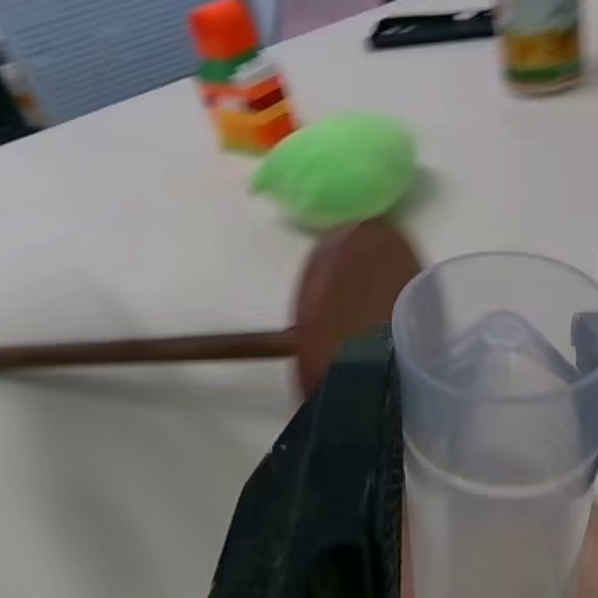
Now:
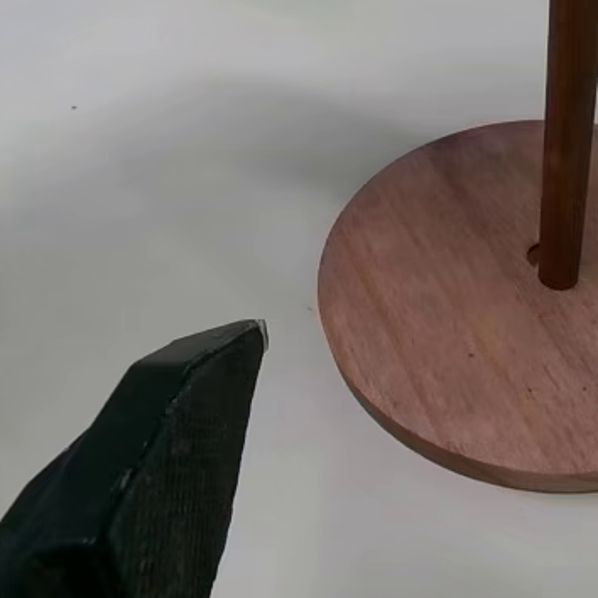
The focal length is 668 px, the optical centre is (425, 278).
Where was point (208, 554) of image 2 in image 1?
on the gripper
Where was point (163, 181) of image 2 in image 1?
[119, 482]
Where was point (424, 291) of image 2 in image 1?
out of view
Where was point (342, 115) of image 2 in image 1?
hidden
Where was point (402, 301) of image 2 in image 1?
out of view
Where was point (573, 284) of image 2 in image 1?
out of view
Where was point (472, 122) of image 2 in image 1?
hidden
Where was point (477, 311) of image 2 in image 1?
out of view
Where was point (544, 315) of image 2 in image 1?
out of view
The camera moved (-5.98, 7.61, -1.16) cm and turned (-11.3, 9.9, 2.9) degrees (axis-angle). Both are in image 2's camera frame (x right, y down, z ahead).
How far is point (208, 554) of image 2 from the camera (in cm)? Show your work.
Same point in image 1: it moves with the camera, so can't triangulate
Depth by eye ~ 7.8 cm
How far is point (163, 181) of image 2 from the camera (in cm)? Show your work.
Same point in image 1: (119, 482)
Lens distortion: small
Without the rotation = (119, 482) rotated by (11.3, -9.9, -2.9) degrees = (-8, 376)
Disparity in y = 376 - 181 = 195 px
Pixels from centre = 376 - 278 = 98 px
Depth = (focal length * move down - pixels from centre * move ahead) / disparity = (668 * 7.61 - 98 * (-1.16)) / 195 = (5083.48 - (-113.68)) / 195 = 5197.16 / 195 = 26.7 cm
